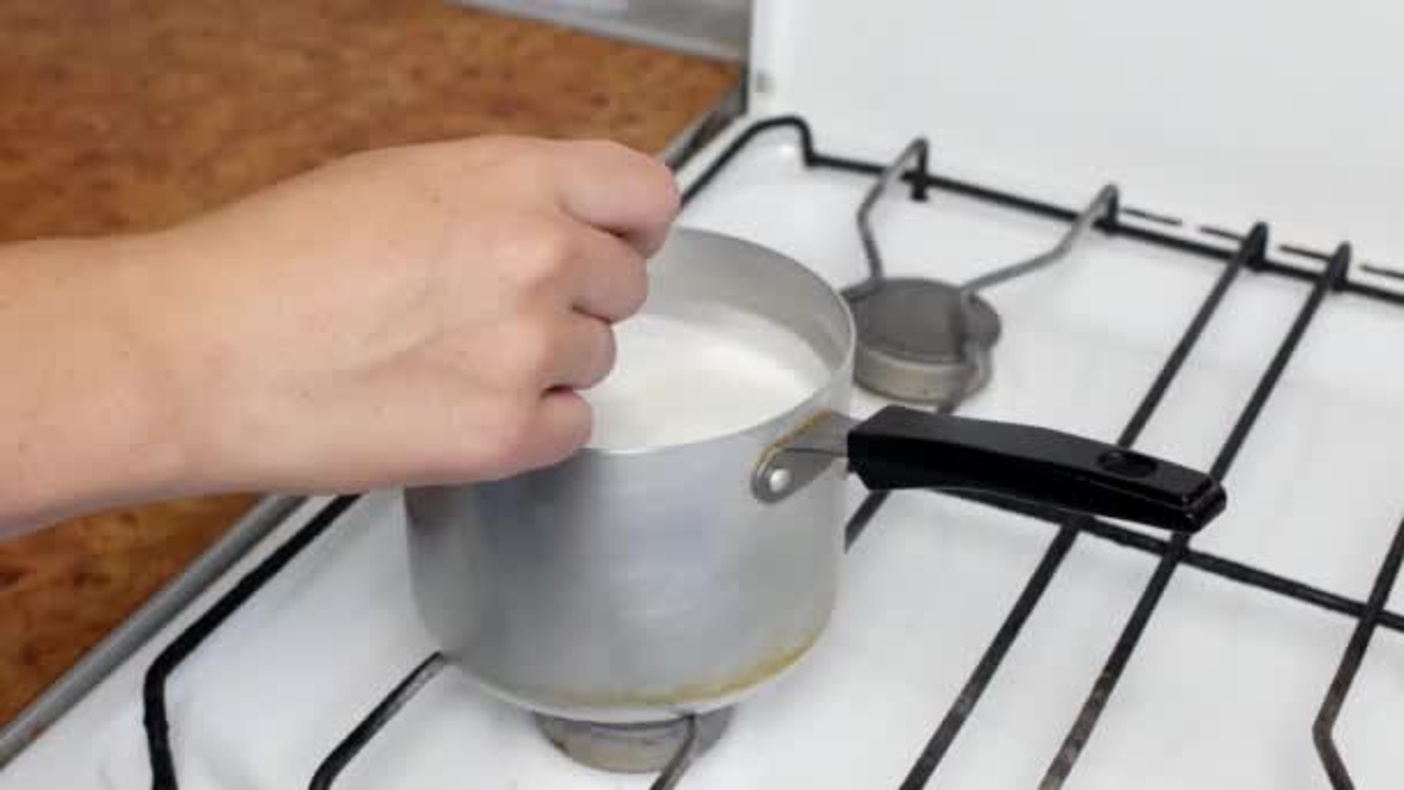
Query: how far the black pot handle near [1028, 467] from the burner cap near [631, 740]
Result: ~20.0 cm
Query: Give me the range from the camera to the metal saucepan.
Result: ~84.9 cm
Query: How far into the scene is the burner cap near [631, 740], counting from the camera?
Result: ~94.2 cm
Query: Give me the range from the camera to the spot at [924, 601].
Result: ~103.2 cm
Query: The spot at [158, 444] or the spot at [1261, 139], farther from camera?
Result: the spot at [1261, 139]
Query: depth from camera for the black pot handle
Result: ~84.1 cm
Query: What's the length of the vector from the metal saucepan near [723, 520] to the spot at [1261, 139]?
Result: ~51.9 cm
